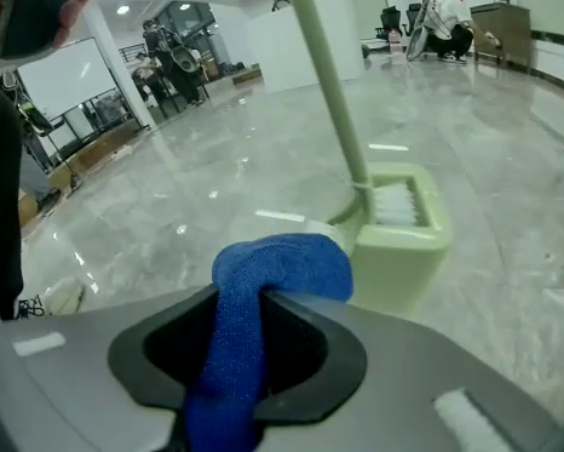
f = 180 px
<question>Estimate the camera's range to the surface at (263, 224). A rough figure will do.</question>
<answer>30 cm</answer>
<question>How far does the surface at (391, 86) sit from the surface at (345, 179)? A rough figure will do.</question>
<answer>82 cm</answer>
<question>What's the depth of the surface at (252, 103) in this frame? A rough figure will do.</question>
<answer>109 cm</answer>
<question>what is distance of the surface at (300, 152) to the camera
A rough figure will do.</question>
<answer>44 cm</answer>
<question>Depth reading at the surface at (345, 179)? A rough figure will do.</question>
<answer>33 cm</answer>
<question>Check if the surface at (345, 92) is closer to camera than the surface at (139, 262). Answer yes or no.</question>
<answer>no</answer>
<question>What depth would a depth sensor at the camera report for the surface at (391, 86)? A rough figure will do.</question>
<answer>71 cm</answer>
